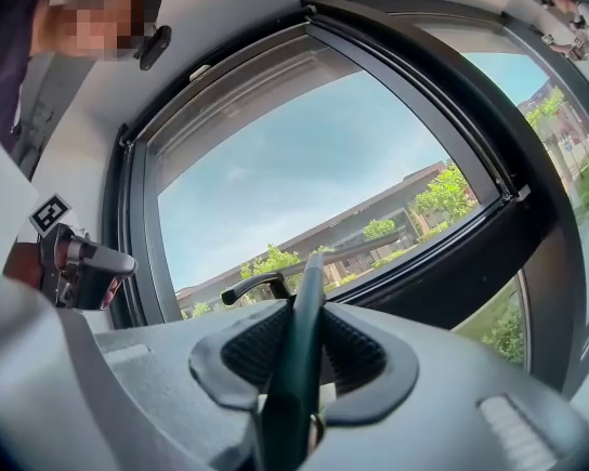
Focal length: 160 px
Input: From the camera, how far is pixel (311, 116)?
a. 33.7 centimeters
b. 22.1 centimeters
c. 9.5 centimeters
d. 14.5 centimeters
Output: a. 33.7 centimeters
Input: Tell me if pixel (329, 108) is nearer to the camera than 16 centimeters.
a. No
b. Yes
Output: a. No
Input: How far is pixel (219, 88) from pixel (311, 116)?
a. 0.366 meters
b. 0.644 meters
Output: a. 0.366 meters
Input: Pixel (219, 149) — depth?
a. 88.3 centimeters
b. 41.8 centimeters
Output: b. 41.8 centimeters
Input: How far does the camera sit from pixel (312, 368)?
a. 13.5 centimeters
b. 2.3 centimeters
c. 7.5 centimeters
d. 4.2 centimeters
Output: c. 7.5 centimeters
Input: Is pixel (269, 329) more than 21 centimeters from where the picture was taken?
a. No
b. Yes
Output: a. No
